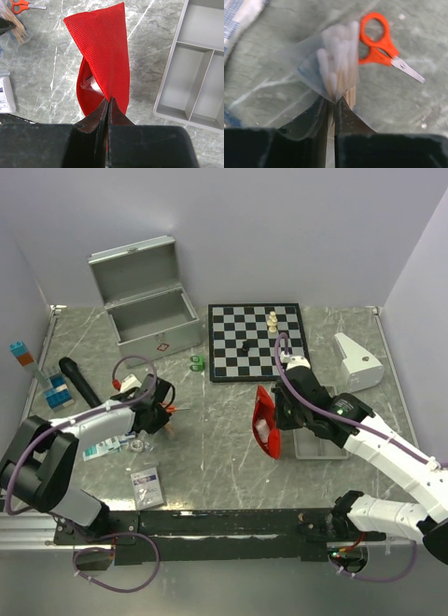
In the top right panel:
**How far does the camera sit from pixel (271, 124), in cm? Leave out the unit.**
15.9

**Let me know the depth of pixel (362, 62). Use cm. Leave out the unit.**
15.4

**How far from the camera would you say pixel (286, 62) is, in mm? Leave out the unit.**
140

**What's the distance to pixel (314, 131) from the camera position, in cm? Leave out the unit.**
7.8

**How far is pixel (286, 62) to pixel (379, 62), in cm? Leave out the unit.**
7.5

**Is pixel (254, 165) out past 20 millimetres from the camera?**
Yes

